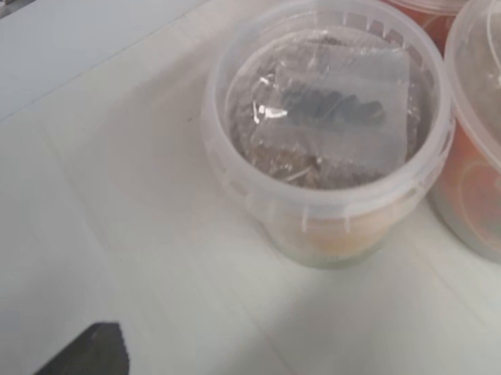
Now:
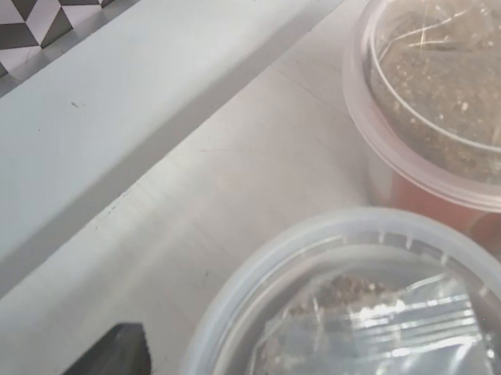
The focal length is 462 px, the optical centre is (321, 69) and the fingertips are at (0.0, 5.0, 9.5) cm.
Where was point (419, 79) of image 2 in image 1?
out of view
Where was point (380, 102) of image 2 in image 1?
out of view
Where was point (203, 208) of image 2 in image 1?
[233, 28]
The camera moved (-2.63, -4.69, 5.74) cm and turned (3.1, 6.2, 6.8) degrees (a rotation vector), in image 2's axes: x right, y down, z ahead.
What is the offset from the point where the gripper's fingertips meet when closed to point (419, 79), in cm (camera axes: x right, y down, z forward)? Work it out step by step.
Same point in image 1: out of view, so can't triangulate
Estimated depth ≈ 13.1 cm
Right of the camera = (x − centre x) × depth / focal length = (419 − 321) × 13.1 / 462 = 2.8 cm
Down from the camera = (y − centre y) × depth / focal length = (79 − 69) × 13.1 / 462 = 0.3 cm
From the fingertips = (right, down, depth) − fingertips = (2.8, 0.3, 13.1) − (0.0, 5.0, 9.5) = (2.8, -4.7, 3.6) cm
Between the fingers? no
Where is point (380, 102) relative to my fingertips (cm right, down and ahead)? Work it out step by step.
Same point in image 1: out of view, so can't triangulate
Estimated depth ≈ 13.1 cm
Right of the camera = (x − centre x) × depth / focal length = (380 − 321) × 13.1 / 462 = 1.7 cm
Down from the camera = (y − centre y) × depth / focal length = (102 − 69) × 13.1 / 462 = 0.9 cm
From the fingertips = (right, down, depth) − fingertips = (1.7, 0.9, 13.1) − (0.0, 5.0, 9.5) = (1.7, -4.1, 3.6) cm
Between the fingers? no
